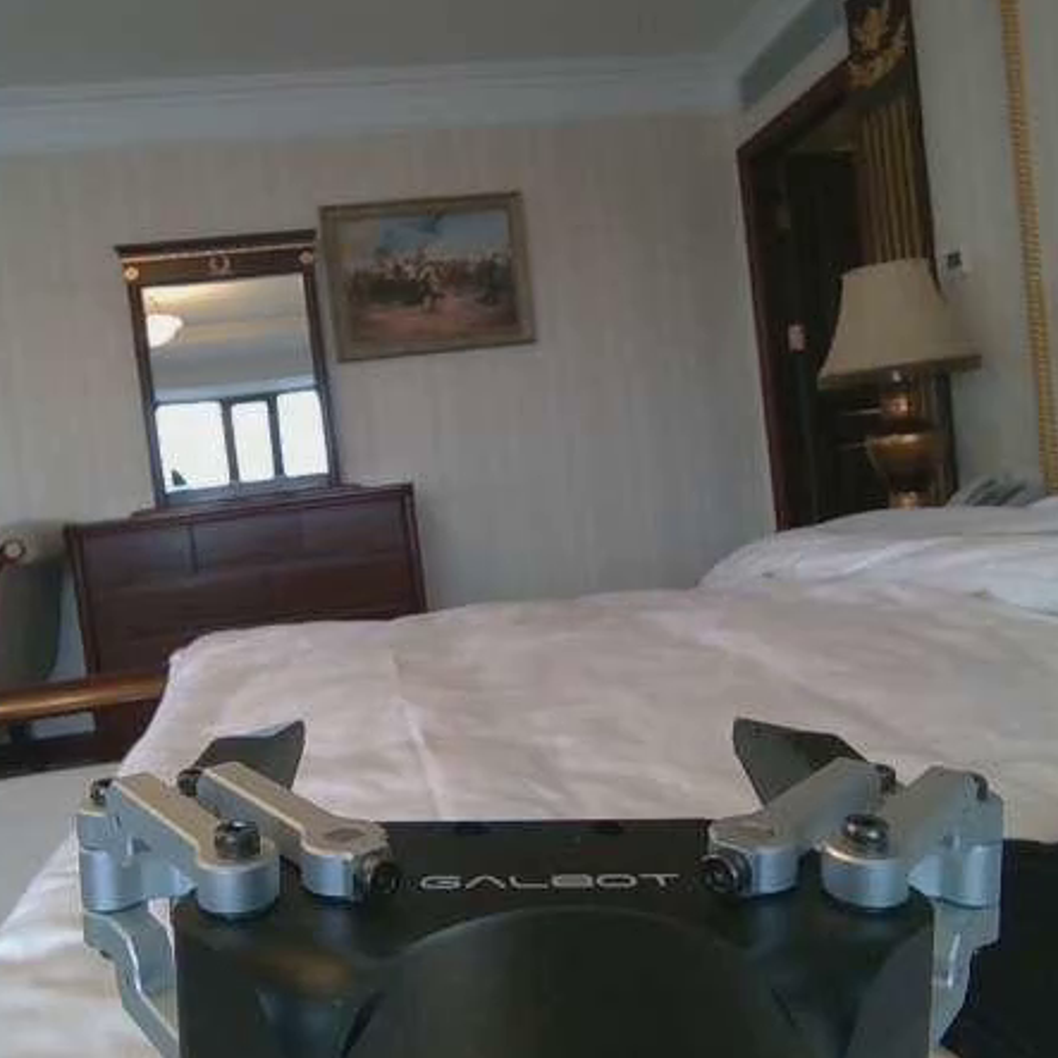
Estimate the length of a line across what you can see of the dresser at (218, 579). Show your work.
True size ≈ 111.8 cm
Opposite edges: (79, 602), (416, 548)
Size in pixels = sqrt((416 - 79)^2 + (602 - 548)^2) = 341 px
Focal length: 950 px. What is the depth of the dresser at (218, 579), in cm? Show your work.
Distance from the camera = focal length * true size / size in pixels = 950 * 111.8 / 341 = 311.5 cm
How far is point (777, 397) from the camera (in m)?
3.856
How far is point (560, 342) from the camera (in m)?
3.821
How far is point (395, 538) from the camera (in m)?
3.238
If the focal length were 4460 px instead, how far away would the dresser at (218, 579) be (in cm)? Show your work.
Distance from the camera = focal length * true size / size in pixels = 4460 * 111.8 / 341 = 1462.3 cm
